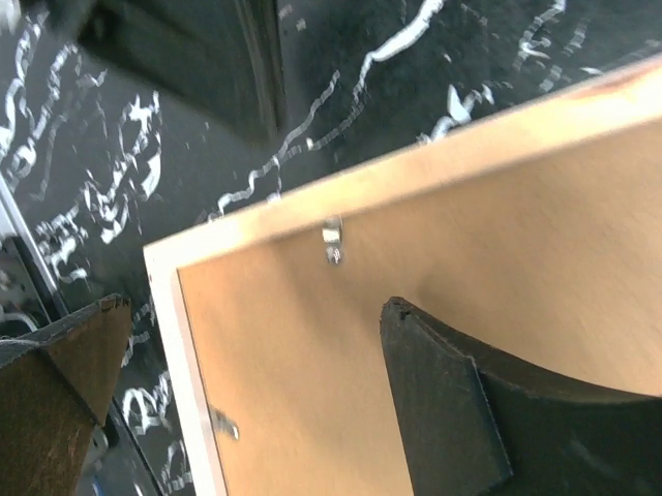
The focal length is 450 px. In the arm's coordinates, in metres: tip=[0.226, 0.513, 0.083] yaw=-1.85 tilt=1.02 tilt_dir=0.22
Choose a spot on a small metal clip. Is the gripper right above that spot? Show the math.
Small metal clip: pixel (333, 224)
Spot straight below the gripper: (331, 291)
Gap right in the image ~ 0.002 m
Gap up in the image ~ 0.029 m
Image right, in the arm's axes = (cos(yaw), sin(yaw)) = (cos(-1.85), sin(-1.85)) = (-0.276, -0.961)
Image up, in the arm's axes = (-sin(yaw), cos(yaw)) = (0.961, -0.276)
Move = gap right * image right + gap up * image up = 0.002 * (-0.276, -0.961) + 0.029 * (0.961, -0.276) = (0.027, -0.010) m
Target = tip + move = (0.226, 0.513) + (0.027, -0.010) = (0.253, 0.503) m
Length of the move = sqrt(0.027**2 + (-0.010)**2) = 0.029 m
Lined up (within 0.02 m)? 0.029 >= 0.02, so no
